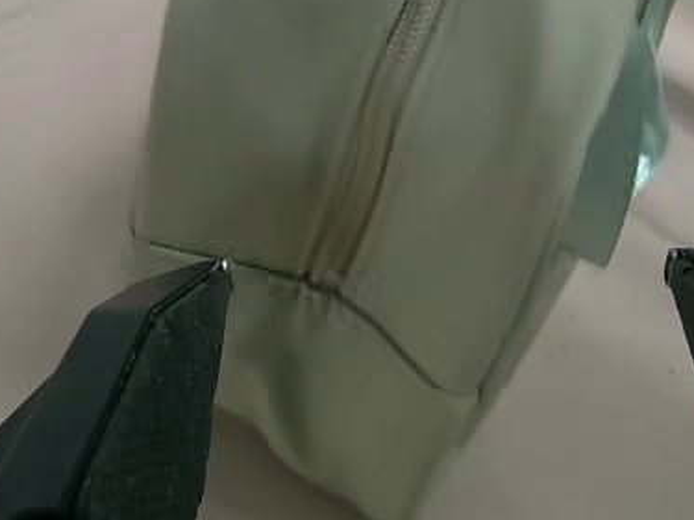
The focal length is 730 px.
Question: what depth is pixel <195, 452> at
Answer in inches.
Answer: 3

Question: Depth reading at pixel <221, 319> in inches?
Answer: 4

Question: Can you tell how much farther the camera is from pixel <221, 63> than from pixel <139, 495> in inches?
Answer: 3

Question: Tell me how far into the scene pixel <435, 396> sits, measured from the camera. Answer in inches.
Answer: 6

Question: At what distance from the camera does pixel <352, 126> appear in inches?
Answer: 5

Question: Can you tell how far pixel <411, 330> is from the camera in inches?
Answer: 6

